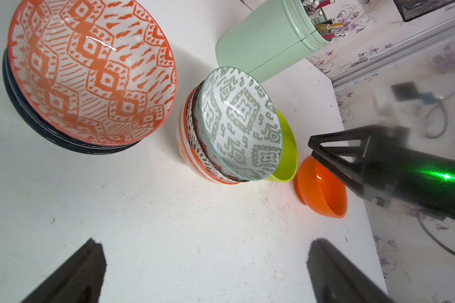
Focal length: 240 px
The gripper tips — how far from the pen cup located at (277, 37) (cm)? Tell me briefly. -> About 30 centimetres from the pen cup located at (277, 37).
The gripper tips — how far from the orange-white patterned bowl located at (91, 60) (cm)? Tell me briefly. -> About 18 centimetres from the orange-white patterned bowl located at (91, 60).
